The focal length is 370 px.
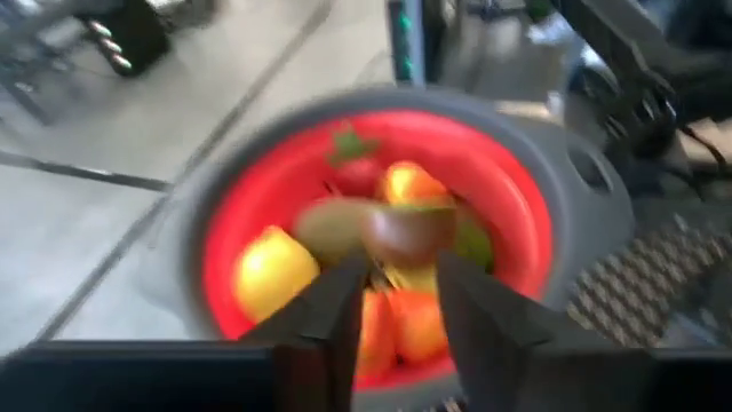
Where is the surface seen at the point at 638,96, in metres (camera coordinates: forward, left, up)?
(0.331, -0.244, 0.101)

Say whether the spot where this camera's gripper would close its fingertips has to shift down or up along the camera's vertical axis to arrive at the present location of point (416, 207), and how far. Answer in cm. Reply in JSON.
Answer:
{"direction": "up", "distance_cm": 2.0}

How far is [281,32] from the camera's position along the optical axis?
9.636 ft

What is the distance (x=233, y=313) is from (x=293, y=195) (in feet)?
0.316

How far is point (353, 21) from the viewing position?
2842 mm

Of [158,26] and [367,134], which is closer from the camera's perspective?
[367,134]

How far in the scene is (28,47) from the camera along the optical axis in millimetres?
2589

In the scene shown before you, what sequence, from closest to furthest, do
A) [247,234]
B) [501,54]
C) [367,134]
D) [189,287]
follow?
[189,287] → [247,234] → [367,134] → [501,54]

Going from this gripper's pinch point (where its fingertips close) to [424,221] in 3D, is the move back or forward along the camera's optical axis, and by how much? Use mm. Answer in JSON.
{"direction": "forward", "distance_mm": 61}

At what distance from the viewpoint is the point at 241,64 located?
8.839 feet

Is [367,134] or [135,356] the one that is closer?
[135,356]

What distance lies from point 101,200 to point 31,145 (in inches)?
38.25

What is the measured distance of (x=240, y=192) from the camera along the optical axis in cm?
23.0

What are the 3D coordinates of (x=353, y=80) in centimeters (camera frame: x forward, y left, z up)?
(229.7, 9.0, 79.6)

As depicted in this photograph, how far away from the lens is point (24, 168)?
7.325 feet

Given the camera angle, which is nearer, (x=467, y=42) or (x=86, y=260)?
(x=86, y=260)

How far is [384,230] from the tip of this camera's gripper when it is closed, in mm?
65

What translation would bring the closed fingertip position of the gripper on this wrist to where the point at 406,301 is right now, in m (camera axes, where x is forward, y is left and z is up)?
(0.063, -0.008, -0.024)

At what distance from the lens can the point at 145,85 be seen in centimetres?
270.4

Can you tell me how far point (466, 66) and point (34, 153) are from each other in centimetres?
267.8

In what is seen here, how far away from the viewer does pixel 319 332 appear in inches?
2.45

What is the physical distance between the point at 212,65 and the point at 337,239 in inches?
118.08

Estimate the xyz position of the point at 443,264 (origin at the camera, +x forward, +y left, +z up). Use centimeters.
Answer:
(10.0, -2.0, -1.5)

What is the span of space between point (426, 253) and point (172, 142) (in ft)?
7.786

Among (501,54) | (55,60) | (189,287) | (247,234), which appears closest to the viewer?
(189,287)

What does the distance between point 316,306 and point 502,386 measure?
1.49 inches

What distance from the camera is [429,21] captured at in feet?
5.302
